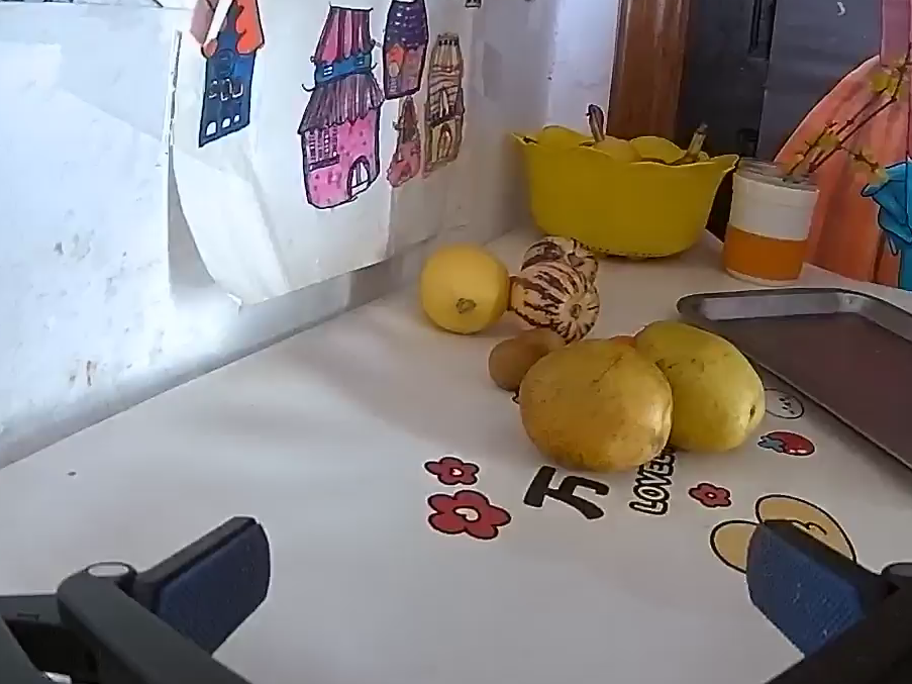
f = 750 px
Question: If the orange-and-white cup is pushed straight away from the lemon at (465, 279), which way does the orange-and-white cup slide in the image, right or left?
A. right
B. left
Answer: A

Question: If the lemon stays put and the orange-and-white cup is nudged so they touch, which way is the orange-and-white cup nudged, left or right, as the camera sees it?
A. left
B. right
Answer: A

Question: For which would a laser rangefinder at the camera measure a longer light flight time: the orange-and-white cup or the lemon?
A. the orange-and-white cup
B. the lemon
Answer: A

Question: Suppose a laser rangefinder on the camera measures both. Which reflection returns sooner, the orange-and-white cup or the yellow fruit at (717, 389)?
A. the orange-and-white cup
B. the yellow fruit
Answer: B

